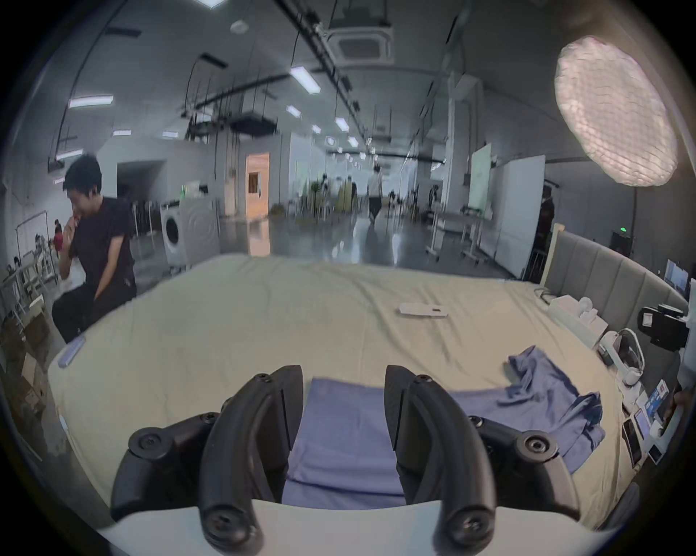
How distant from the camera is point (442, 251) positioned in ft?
11.332

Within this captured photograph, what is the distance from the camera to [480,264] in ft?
9.661

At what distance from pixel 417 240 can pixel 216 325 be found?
4191 mm

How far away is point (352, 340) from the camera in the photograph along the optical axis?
48.4 cm

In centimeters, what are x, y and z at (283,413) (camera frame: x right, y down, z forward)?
(-2.8, 5.9, 7.5)

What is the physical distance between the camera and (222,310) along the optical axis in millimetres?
552

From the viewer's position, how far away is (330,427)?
10.67 inches

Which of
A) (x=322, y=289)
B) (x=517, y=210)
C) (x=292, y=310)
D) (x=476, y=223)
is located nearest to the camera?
(x=292, y=310)

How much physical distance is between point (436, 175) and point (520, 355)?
7276 mm

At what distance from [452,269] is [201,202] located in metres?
3.327

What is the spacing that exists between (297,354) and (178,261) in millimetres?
2500

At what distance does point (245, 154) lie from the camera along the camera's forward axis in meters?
6.004

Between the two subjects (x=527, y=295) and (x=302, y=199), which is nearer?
(x=527, y=295)

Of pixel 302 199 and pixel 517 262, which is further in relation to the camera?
pixel 302 199

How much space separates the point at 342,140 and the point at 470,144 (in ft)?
13.961

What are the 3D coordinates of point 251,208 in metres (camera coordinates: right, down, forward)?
(-3.470, -2.546, 6.623)

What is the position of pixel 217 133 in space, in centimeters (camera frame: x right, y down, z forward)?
(-462.7, -515.7, 509.6)

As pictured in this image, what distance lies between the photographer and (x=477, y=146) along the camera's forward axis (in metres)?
4.344

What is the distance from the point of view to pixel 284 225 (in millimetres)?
5029

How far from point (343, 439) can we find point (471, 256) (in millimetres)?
3649

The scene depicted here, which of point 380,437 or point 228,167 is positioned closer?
point 380,437

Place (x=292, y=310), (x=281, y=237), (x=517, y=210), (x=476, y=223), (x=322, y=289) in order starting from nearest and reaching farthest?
1. (x=292, y=310)
2. (x=322, y=289)
3. (x=517, y=210)
4. (x=476, y=223)
5. (x=281, y=237)

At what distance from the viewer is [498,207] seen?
9.721 feet
